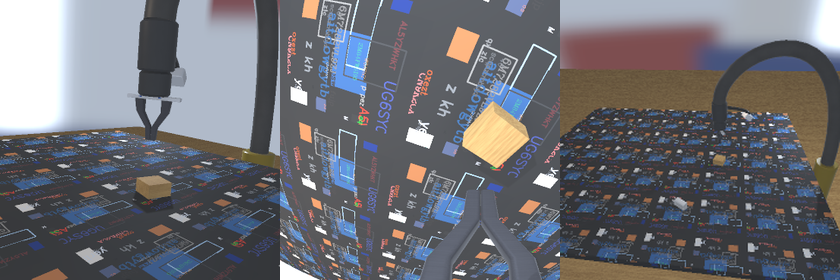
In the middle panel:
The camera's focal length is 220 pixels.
Operator: Where along the depth axis is pixel (555, 188), counting from the camera? Reply in plain English.
Robot: Its depth is about 24.3cm.
Operator: Where along the depth axis is the block at (495, 135), counting from the camera? Reply in plain English.
Robot: Its depth is about 19.5cm.
Operator: Where along the depth axis is pixel (404, 61), counting from the camera? Reply in plain English.
Robot: Its depth is about 20.1cm.
Operator: Where along the depth axis is pixel (335, 48), counting from the camera? Reply in plain English.
Robot: Its depth is about 20.8cm.
Operator: Where along the depth axis is pixel (540, 162), counting from the camera? Reply in plain English.
Robot: Its depth is about 22.7cm.
Operator: Where along the depth axis is pixel (281, 128), counting from the camera? Reply in plain English.
Robot: Its depth is about 29.1cm.
Operator: I want to know how far pixel (326, 165) is from the camera. Reply in plain English.
Robot: 30.9cm.
